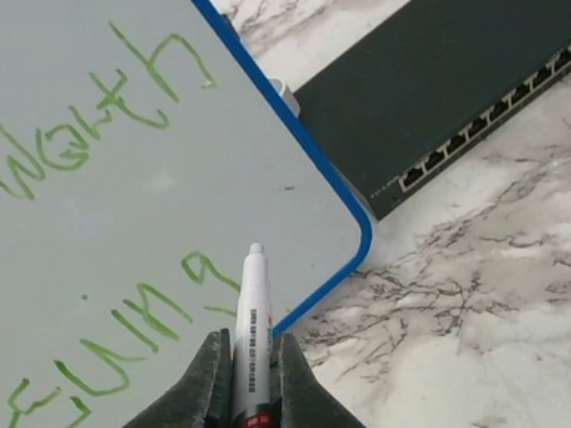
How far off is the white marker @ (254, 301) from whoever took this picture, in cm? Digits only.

16.2

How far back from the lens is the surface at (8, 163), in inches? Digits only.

9.0

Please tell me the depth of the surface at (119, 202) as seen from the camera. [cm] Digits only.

24.7

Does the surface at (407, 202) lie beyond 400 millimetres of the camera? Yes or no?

No.

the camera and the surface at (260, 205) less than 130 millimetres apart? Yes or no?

No.

